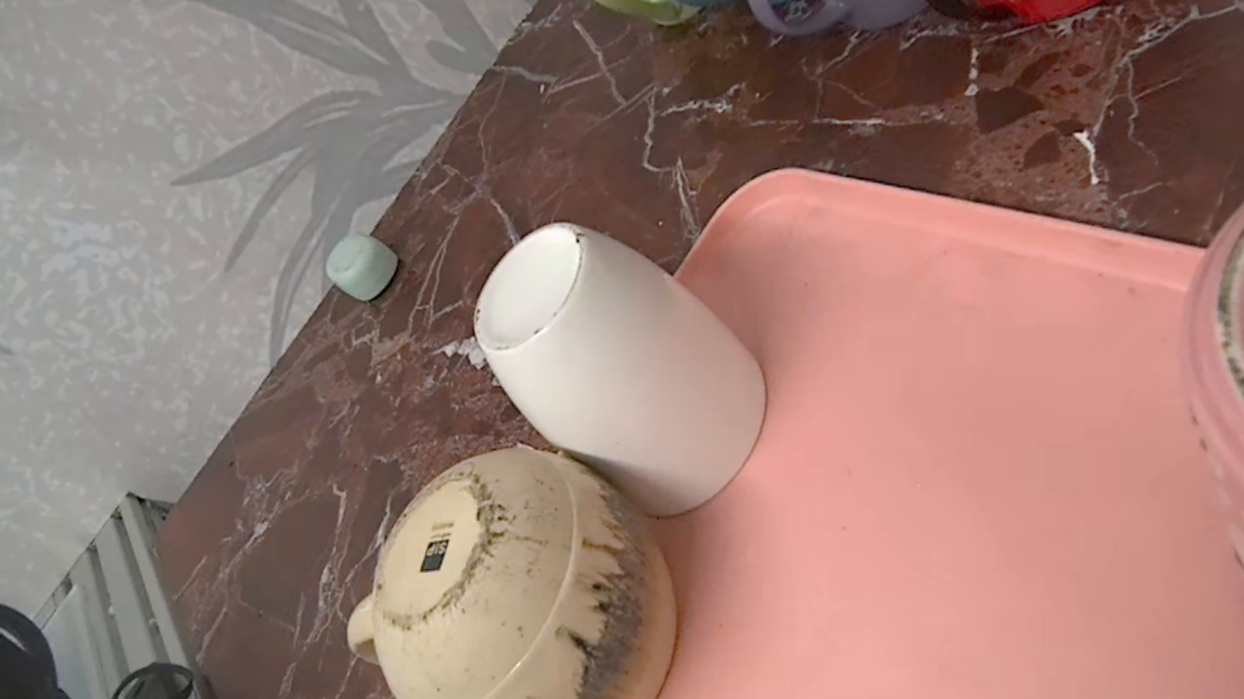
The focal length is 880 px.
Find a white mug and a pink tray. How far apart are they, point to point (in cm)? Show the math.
White mug: pixel (628, 372), depth ≈ 31.5 cm
Pink tray: pixel (967, 650), depth ≈ 27.0 cm
Gap across the image ≈ 13.2 cm
Depth gap = 31.5 - 27.0 = 4.5 cm
Total distance = sqrt(gap across the image^2 + depth gap^2) = sqrt(13.2^2 + 4.5^2) = 13.9 cm
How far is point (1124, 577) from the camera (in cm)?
25.5
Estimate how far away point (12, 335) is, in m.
0.636
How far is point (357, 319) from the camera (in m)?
0.628
